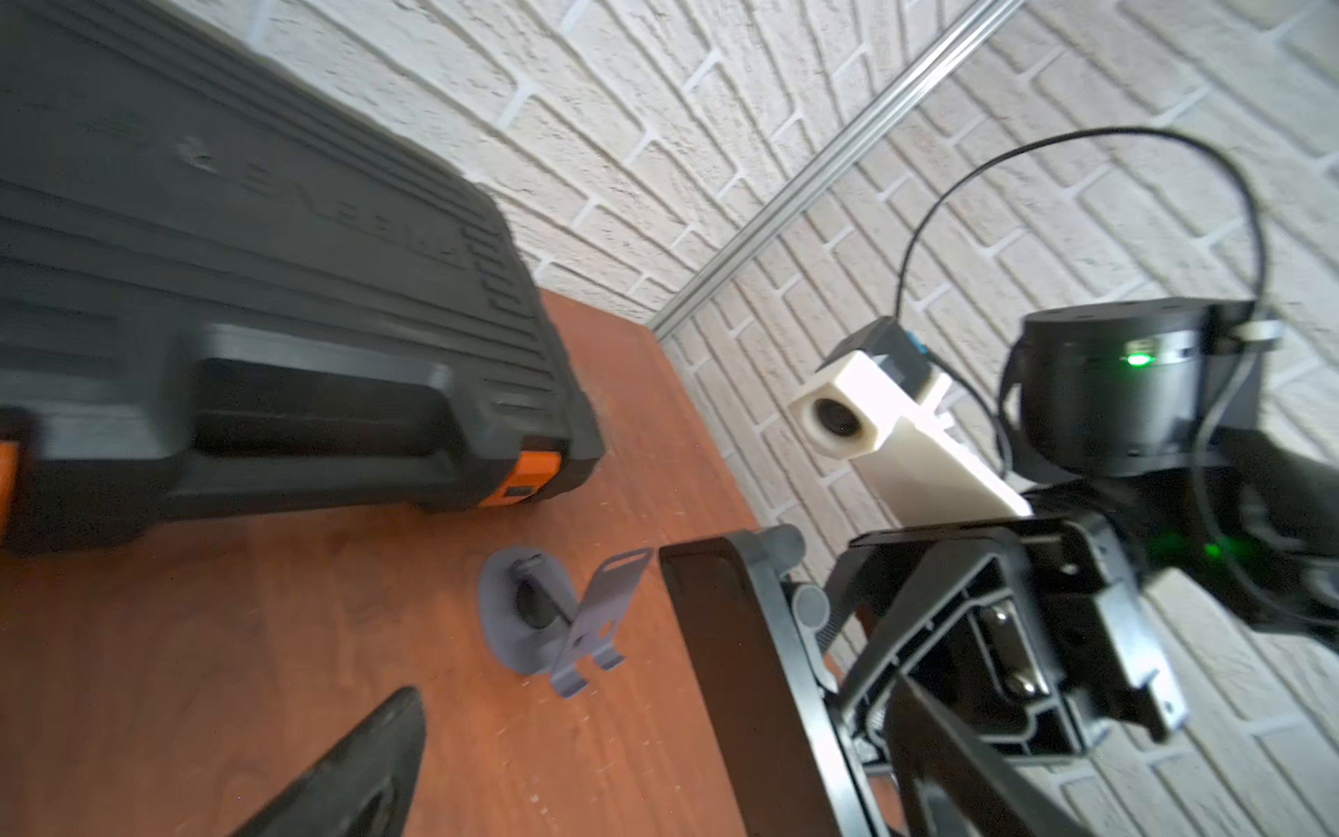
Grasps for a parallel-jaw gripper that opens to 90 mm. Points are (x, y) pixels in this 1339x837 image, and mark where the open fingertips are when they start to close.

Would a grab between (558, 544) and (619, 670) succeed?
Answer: Yes

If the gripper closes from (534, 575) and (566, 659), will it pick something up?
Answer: No

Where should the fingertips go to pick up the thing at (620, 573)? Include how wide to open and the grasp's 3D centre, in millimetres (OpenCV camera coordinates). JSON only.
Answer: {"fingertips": [[597, 557], [626, 627]], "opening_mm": 44, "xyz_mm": [-30, 93, 292]}

